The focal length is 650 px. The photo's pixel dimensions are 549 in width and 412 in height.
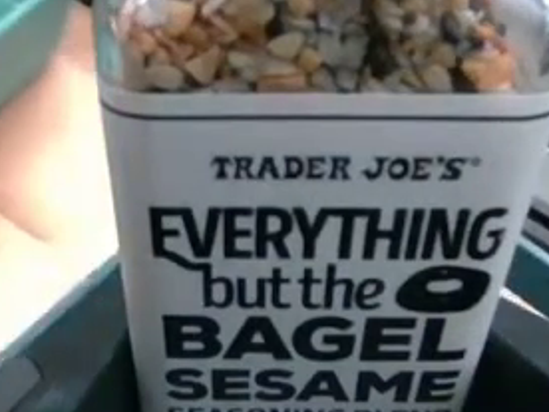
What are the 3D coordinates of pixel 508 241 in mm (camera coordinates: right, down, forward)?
(22, 3, 64)

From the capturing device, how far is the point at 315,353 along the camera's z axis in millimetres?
72

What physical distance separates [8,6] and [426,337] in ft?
0.78

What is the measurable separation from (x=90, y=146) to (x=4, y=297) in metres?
0.07

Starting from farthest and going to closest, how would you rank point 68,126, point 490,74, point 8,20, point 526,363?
point 68,126 > point 8,20 > point 526,363 > point 490,74

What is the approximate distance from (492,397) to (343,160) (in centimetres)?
4.3

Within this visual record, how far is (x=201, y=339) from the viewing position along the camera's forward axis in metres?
0.07

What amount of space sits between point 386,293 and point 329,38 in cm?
2.8

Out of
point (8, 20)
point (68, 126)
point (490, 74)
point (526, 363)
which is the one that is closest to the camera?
point (490, 74)

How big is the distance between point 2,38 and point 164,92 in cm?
16.2

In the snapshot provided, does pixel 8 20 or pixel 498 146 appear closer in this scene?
pixel 498 146

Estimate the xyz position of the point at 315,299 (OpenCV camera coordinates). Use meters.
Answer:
(0.004, 0.010, 0.067)

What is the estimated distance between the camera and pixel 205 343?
71 millimetres

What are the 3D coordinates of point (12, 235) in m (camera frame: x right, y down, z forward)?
(-0.084, 0.010, 0.201)

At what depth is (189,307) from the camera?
0.07 metres

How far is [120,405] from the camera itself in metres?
0.08

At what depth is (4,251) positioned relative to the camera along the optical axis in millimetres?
198

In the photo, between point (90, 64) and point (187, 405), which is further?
point (90, 64)

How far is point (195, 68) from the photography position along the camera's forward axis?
2.11 inches

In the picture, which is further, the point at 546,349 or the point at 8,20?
the point at 8,20

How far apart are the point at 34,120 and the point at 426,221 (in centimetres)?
19.8

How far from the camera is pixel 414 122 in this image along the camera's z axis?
0.06m

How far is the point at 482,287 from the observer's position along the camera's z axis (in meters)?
0.07
